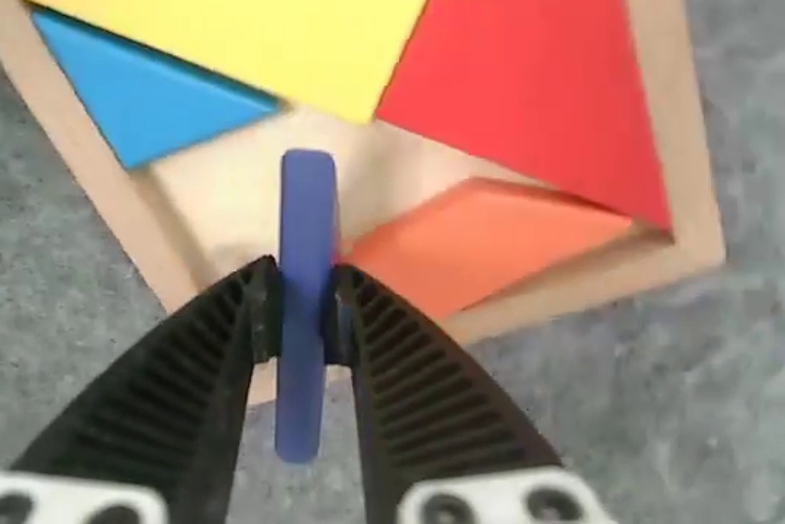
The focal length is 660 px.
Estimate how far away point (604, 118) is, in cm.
13.6
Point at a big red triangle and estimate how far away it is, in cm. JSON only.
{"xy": [531, 48], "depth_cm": 12.9}
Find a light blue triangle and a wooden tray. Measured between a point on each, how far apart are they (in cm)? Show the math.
Light blue triangle: pixel (134, 92), depth ≈ 13.4 cm
Wooden tray: pixel (84, 121), depth ≈ 13.7 cm
Difference across the image ≈ 1.2 cm
Depth difference = 13.7 − 13.4 = 0.3 cm
Distance = √(difference across the image² + depth difference²) = √(1.2² + 0.3²) = 1.2 cm
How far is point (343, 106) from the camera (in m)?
0.133
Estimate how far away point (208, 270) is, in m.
0.161
